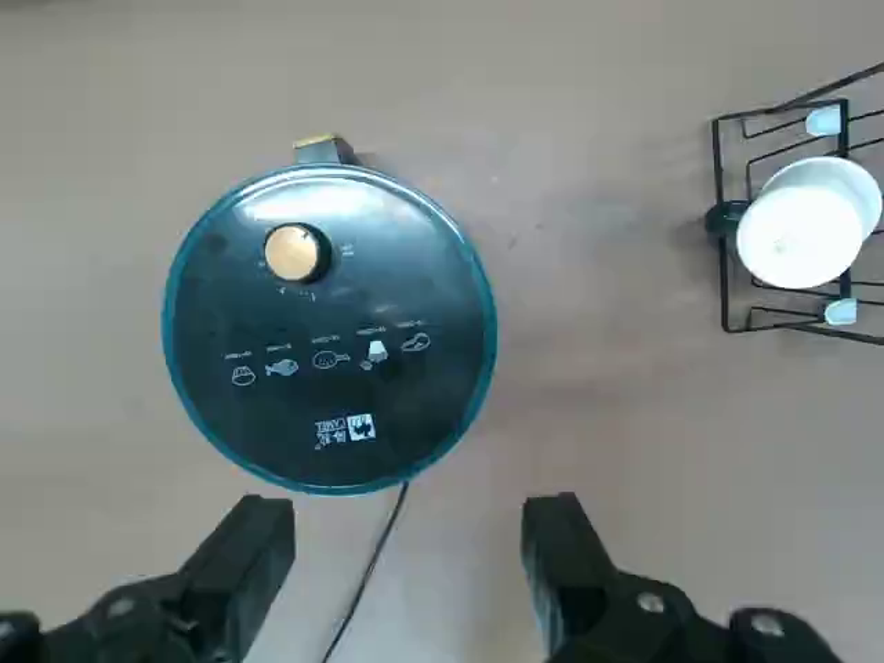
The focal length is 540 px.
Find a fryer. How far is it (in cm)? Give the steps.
Location: (330, 329)
Edges: (187, 232), (470, 424)
Apparent size = √((470 − 187)² + (424 − 232)²) = 342 px
Real size ≈ 20.9 cm
Distance from the camera = focal length × real size ÷ apparent size = 540 × 20.9 ÷ 342 = 33.0 cm
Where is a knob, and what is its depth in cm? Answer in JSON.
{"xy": [292, 253], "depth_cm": 30.2}
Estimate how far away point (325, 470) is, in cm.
34.4
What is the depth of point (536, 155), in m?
0.561
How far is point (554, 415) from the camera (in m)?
0.606
